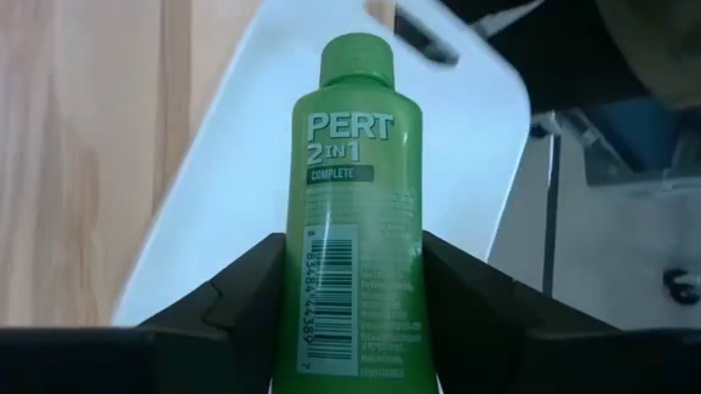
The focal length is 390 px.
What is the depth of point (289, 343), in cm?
8.3
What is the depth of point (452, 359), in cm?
7.9
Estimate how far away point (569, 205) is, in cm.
178.1
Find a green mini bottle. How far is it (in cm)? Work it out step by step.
Pixel: (352, 200)
Edges: (288, 213), (421, 213)
Size in pixels = 421 - 288 = 133 px
Physical size ≈ 3.1 cm
Distance from the camera = focal length · physical size / size in pixels = 390 · 3.1 / 133 = 9.1 cm
